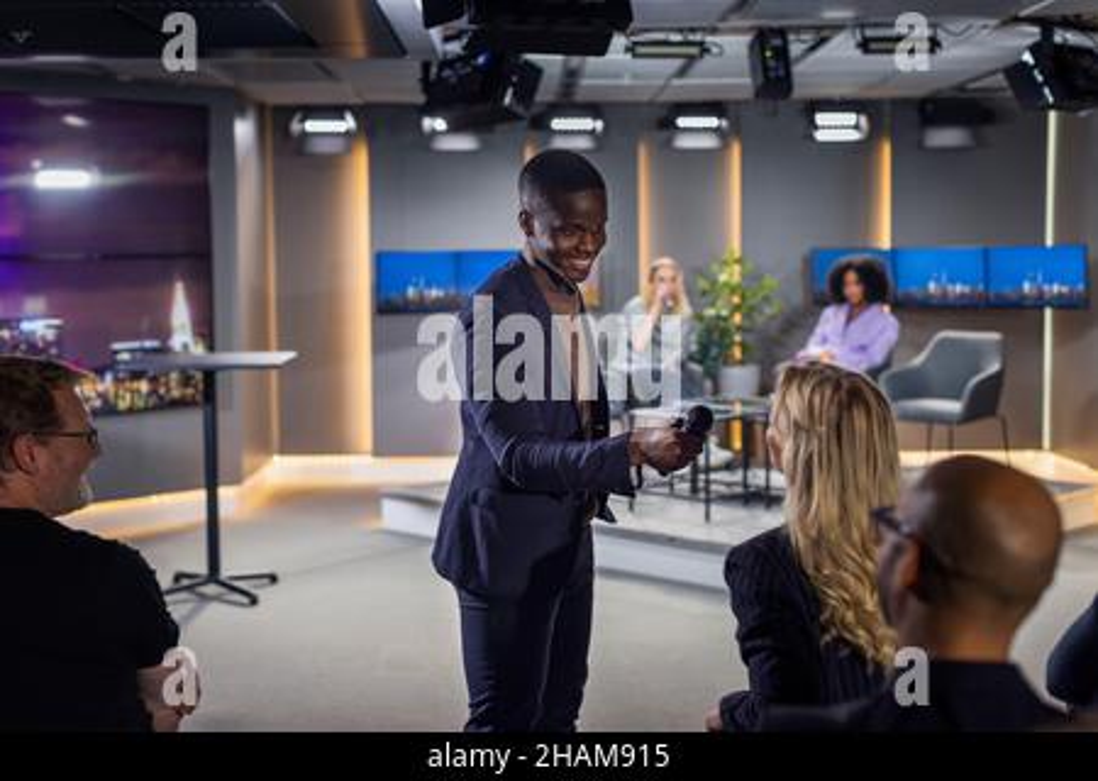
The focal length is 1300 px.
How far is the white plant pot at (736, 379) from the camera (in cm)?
872.7
